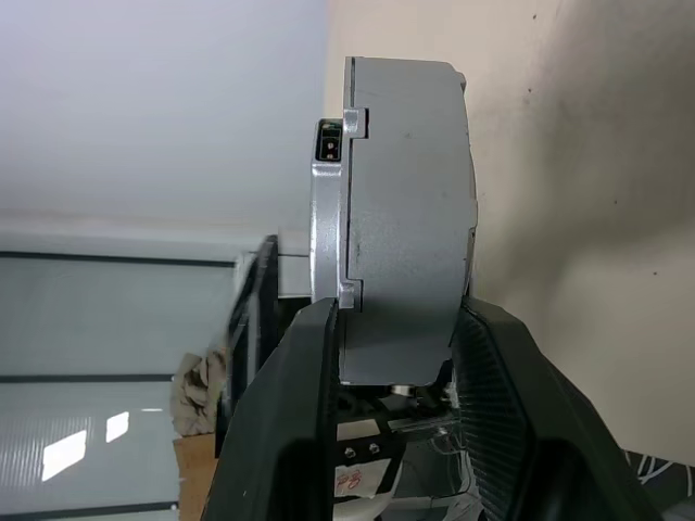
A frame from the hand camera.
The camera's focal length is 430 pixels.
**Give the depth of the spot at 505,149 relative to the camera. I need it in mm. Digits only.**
211

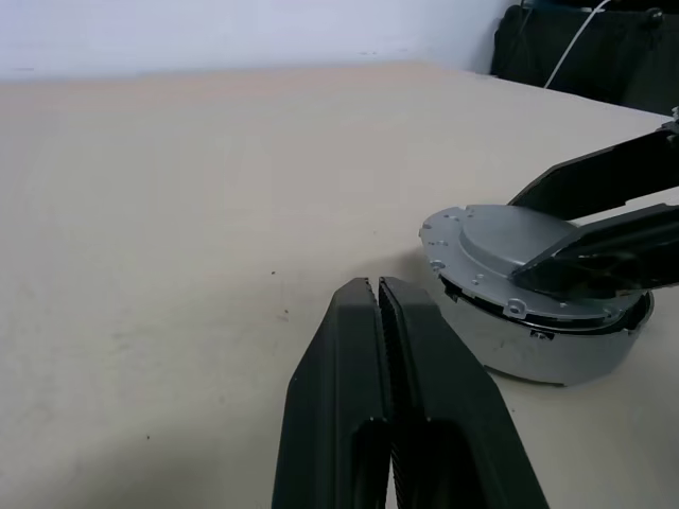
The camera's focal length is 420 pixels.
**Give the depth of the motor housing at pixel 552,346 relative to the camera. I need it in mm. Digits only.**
151

